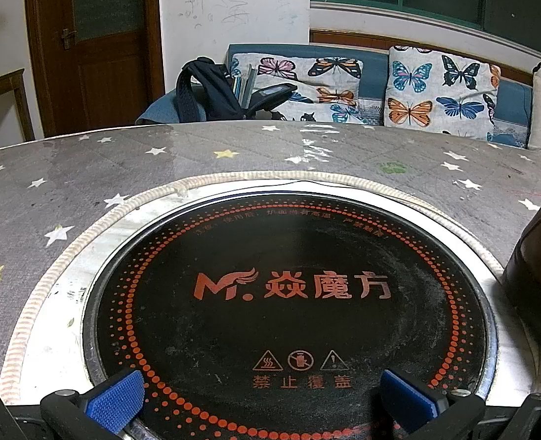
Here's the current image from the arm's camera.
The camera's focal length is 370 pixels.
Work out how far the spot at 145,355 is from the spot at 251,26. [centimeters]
190cm
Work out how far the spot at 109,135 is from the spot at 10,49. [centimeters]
208cm
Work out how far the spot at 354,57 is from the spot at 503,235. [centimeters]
160cm
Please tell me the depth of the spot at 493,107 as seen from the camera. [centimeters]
154cm
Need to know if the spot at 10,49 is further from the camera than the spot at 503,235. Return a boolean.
True
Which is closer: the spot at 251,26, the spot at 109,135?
The spot at 109,135
